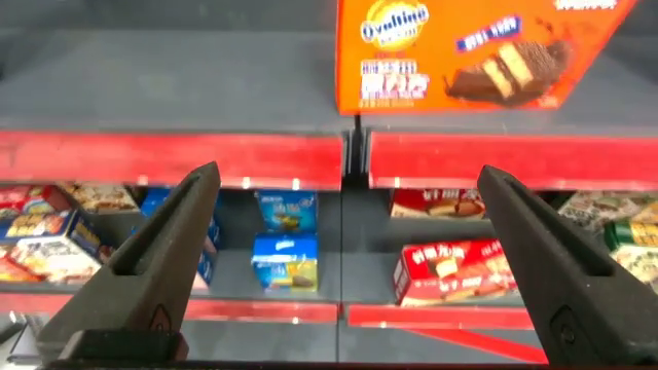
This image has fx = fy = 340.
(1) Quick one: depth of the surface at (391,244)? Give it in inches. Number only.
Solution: 25.9
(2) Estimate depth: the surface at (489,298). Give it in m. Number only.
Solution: 0.584
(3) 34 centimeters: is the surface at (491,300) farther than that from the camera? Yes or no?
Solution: yes
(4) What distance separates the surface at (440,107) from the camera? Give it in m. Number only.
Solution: 0.258
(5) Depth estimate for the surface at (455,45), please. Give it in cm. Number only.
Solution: 21.8
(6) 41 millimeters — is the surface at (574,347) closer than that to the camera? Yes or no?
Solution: no
